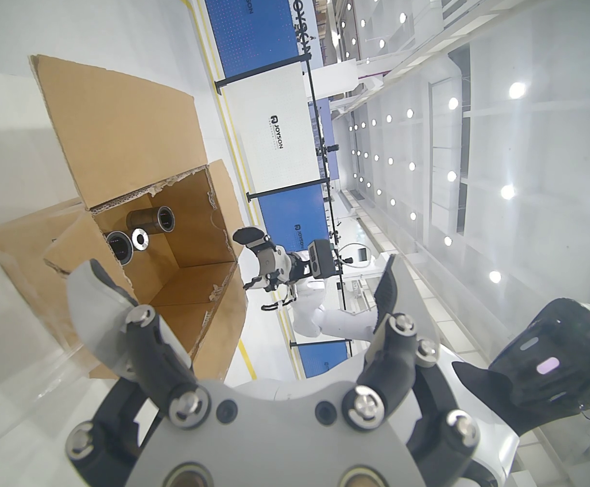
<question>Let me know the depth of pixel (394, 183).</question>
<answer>I'd say 7555 millimetres.</answer>
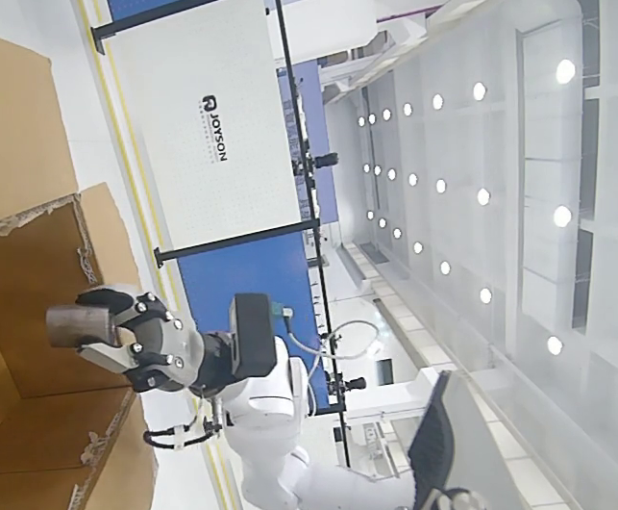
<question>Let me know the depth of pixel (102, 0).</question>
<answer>I'd say 2820 millimetres.</answer>
